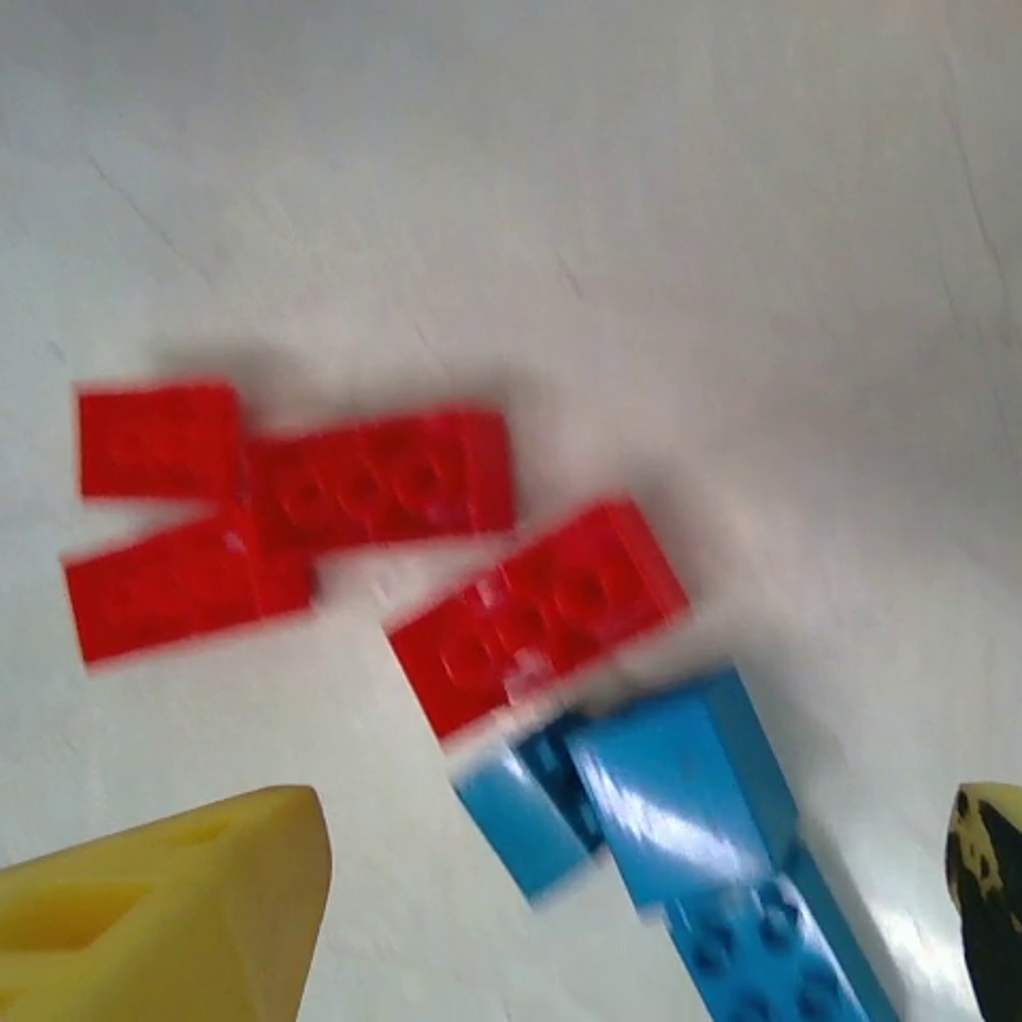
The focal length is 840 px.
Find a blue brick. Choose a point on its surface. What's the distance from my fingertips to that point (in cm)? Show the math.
Where the fingertips would meet: pixel (635, 829), depth ≈ 9.3 cm
Blue brick: pixel (682, 776), depth ≈ 16.5 cm
Ahead = object depth - fingertip depth = 16.5 - 9.3 = 7.2 cm
Right of the fingertips ≈ 1.0 cm
Down from the fingertips ≈ 1.7 cm
Straight-line distance = √(ahead² + right² + down²) = √(7.2² + 1.0² + 1.7²) = 7.5 cm
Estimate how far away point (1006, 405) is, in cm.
17.3
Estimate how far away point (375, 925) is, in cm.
22.6
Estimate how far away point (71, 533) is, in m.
0.257
